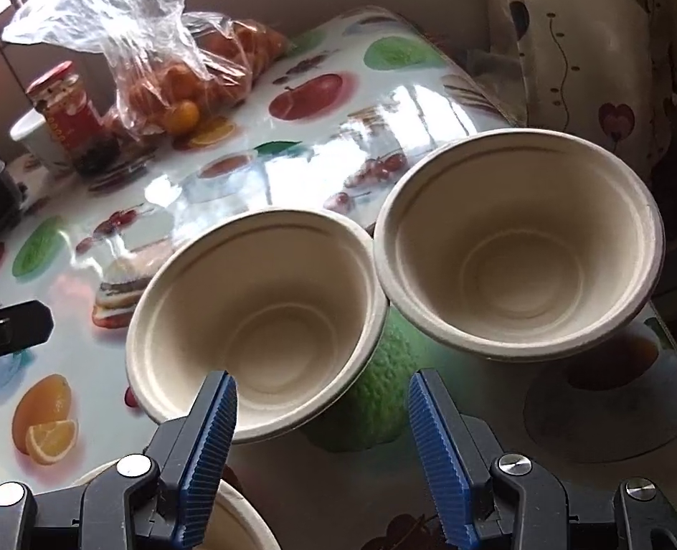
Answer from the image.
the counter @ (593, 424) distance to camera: 16.1 cm
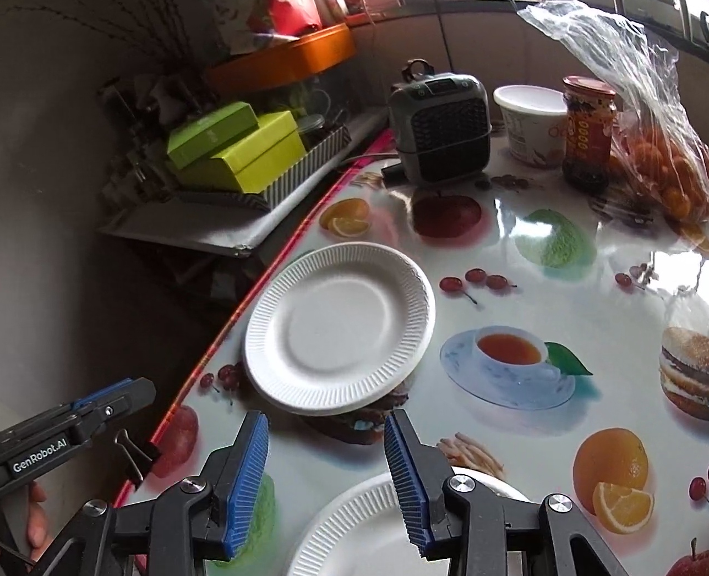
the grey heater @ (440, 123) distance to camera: 32.9 cm
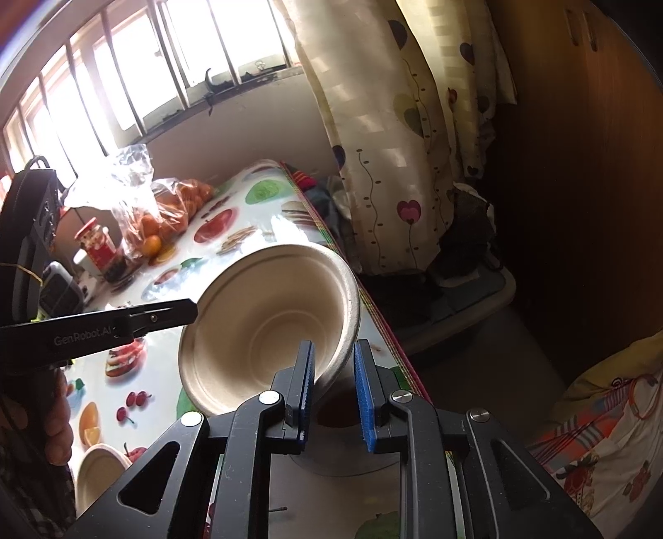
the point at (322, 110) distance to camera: 35.2 cm
